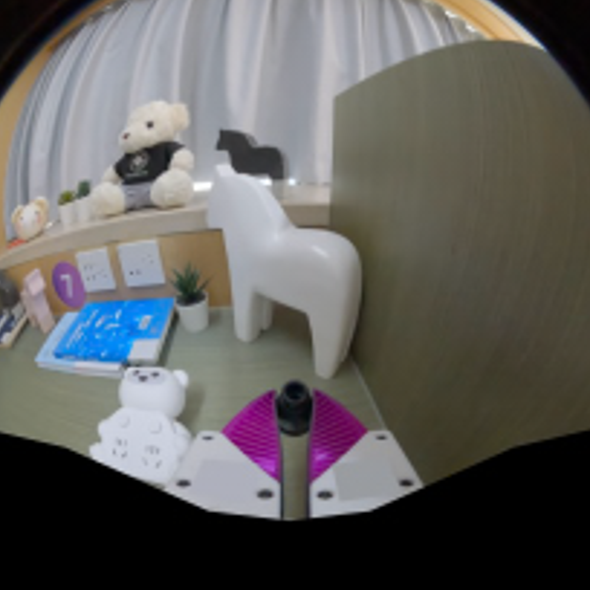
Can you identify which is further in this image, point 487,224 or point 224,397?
point 224,397

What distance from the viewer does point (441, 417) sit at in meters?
0.168

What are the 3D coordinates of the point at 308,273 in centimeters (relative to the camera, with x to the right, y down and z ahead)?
(1.4, -2.4, 27.4)

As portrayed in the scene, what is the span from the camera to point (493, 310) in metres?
0.121

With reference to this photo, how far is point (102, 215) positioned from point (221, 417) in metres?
0.441

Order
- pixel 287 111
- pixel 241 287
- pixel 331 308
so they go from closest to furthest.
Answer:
pixel 331 308
pixel 241 287
pixel 287 111

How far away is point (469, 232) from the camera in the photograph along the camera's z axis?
0.442 ft

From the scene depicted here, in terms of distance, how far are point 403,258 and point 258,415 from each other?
0.610ft

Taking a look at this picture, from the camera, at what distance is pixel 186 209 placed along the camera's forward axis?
376 millimetres

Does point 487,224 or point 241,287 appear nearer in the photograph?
point 487,224

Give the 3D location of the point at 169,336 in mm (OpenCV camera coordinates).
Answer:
(-217, 73, 396)

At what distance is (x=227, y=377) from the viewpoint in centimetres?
33.4

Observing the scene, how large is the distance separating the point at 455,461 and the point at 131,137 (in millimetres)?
633

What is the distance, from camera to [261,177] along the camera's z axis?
1.407 feet

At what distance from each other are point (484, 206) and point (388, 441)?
0.469 ft

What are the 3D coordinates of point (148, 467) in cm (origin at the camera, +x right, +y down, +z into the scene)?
(-14.2, 17.1, 17.1)

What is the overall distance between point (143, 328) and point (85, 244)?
8.54 inches

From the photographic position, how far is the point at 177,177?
1.197 ft

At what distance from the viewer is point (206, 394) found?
0.994 feet

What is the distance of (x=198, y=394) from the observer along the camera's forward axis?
11.86 inches

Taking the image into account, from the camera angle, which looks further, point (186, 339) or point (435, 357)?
point (186, 339)

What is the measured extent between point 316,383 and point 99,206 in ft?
1.673

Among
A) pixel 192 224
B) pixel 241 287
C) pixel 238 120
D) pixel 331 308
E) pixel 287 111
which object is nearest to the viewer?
pixel 331 308
